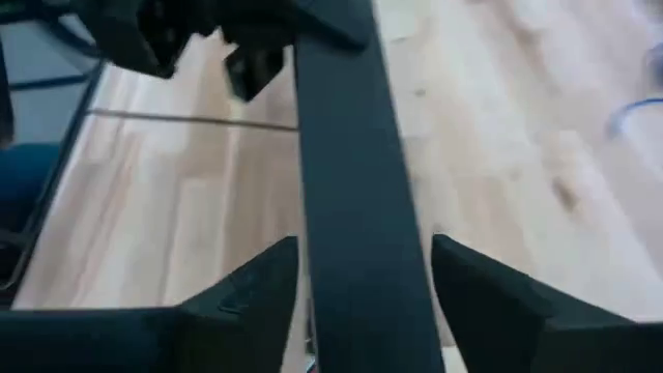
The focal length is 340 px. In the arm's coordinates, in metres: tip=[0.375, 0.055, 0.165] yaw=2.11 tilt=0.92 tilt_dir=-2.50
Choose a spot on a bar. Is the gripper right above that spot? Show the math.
Bar: pixel (352, 207)
Going straight down, the gripper lands at: (368, 265)
Error right in the picture ≈ -0.005 m
Error up in the picture ≈ 0.025 m
Picture right, in the arm's axes = (cos(yaw), sin(yaw)) = (cos(2.11), sin(2.11)) = (-0.513, 0.858)
Picture up, in the arm's axes = (-sin(yaw), cos(yaw)) = (-0.858, -0.513)
Move = error right × picture right + error up × picture up = -0.005 × (-0.513, 0.858) + 0.025 × (-0.858, -0.513) = (-0.019, -0.017) m
Target = tip + move = (0.375, 0.055) + (-0.019, -0.017) = (0.356, 0.038) m
Length of the move = √((-0.019)² + (-0.017)²) = 0.025 m
Lined up (within 0.02 m)? 0.025 ≥ 0.02, so no
